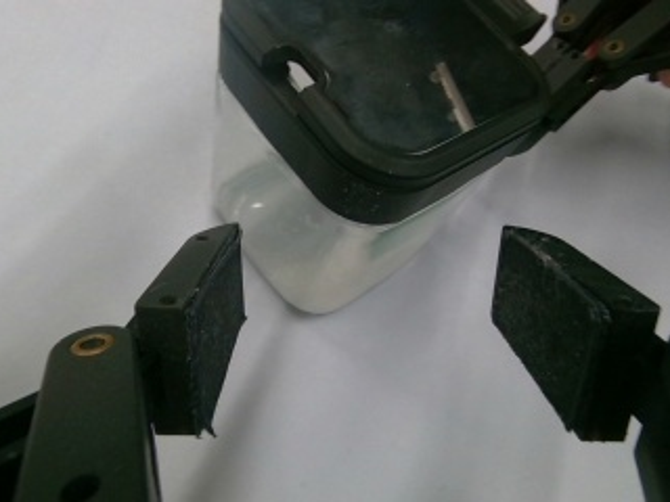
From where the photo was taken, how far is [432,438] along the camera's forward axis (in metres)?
0.159

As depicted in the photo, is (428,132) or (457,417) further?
(457,417)

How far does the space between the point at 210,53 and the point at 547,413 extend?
218 millimetres

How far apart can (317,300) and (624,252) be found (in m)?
0.165

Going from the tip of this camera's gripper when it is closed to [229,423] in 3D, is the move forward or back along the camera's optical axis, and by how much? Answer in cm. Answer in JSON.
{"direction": "forward", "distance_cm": 3.3}

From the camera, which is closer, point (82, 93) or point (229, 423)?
point (229, 423)

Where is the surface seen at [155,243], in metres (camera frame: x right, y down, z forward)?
(-0.066, -0.003, 0.167)

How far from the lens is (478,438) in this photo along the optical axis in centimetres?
16.4

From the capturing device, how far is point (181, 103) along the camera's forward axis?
20.1cm

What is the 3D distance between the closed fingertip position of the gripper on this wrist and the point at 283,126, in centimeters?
3.7

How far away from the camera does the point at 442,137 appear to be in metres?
0.108

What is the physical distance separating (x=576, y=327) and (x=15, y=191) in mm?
183

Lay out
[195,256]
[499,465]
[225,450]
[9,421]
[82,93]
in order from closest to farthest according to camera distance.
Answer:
1. [9,421]
2. [195,256]
3. [225,450]
4. [499,465]
5. [82,93]

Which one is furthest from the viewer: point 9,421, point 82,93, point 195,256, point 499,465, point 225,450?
point 82,93

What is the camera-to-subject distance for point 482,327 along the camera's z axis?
18.6 centimetres

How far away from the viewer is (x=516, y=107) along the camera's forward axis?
0.119 metres

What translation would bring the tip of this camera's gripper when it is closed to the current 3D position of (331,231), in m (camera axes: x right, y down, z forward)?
(-0.008, -0.007, 0.011)

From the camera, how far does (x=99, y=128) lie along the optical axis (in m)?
0.184

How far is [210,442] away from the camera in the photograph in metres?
0.141

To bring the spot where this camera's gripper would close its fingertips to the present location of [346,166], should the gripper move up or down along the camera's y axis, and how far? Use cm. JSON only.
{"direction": "up", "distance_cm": 2.1}

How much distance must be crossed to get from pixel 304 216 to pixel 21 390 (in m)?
0.101

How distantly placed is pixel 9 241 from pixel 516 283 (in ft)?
0.532

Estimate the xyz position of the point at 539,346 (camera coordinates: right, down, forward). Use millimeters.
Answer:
(39, 18, 87)

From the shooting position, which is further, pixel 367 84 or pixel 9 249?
pixel 9 249

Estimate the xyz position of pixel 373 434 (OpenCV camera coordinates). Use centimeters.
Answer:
(1.3, 6.2, 15.5)

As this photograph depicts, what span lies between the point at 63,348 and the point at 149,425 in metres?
0.021

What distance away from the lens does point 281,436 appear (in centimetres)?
14.7
